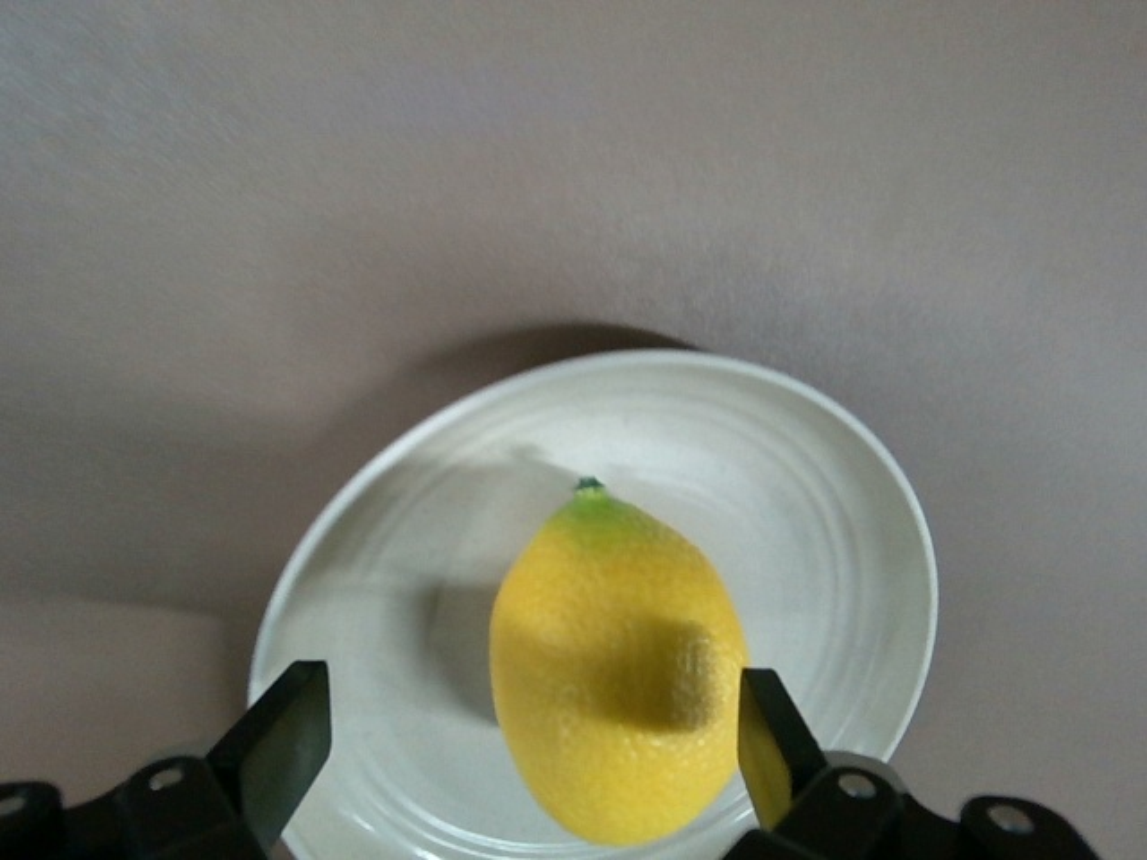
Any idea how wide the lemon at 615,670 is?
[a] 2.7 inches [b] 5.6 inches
a
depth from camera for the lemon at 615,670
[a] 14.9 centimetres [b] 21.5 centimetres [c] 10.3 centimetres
a
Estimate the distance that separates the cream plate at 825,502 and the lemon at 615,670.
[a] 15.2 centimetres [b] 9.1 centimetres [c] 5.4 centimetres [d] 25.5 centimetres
b
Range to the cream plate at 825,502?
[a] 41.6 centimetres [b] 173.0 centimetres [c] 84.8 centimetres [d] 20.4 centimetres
d
